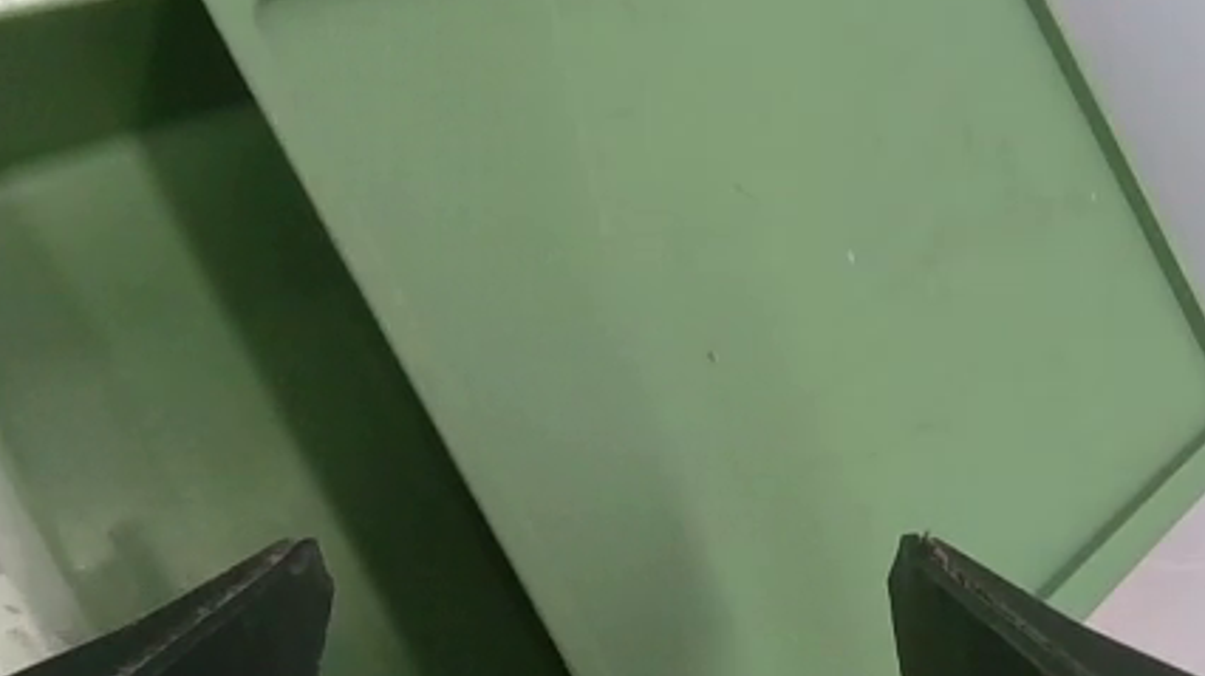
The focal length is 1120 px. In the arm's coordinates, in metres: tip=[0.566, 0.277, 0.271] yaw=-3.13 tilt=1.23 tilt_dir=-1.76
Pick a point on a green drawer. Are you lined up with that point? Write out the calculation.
Green drawer: at (606, 244)
Spot straight below the gripper: (515, 590)
Error right in the picture ≈ 0.015 m
Error up in the picture ≈ 0.062 m
Picture right, in the arm's axes = (cos(yaw), sin(yaw)) = (cos(-3.13), sin(-3.13)) = (-1.000, -0.012)
Picture up, in the arm's axes = (-sin(yaw), cos(yaw)) = (0.012, -1.000)
Move = error right × picture right + error up × picture up = 0.015 × (-1.000, -0.012) + 0.062 × (0.012, -1.000) = (-0.014, -0.062) m
Target = tip + move = (0.566, 0.277) + (-0.014, -0.062) = (0.552, 0.215) m
Length of the move = √((-0.014)² + (-0.062)²) = 0.064 m
Lined up (within 0.02 m)? 0.064 ≥ 0.02, so no
